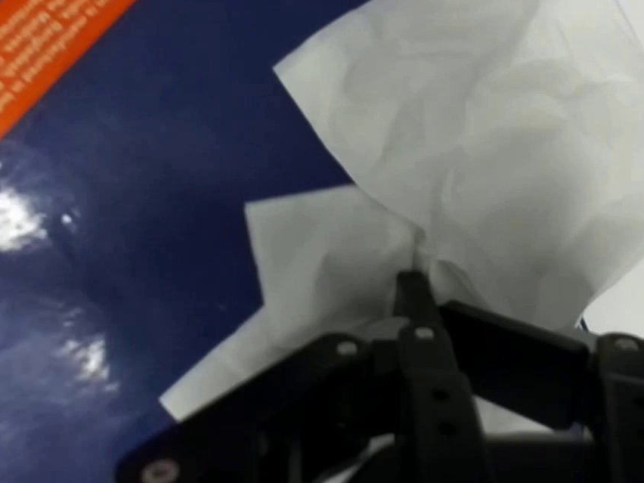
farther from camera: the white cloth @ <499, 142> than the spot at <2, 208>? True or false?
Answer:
true
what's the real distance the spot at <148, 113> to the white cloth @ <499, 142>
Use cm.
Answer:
around 10.6 centimetres
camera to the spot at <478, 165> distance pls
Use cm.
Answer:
around 17.4 centimetres
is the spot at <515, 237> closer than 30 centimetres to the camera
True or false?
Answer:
true
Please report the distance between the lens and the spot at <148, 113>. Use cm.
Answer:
around 15.4 centimetres
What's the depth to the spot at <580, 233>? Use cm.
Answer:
around 17.4 centimetres
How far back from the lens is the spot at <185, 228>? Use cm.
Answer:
around 15.7 centimetres
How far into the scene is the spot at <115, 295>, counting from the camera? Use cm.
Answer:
around 15.2 centimetres
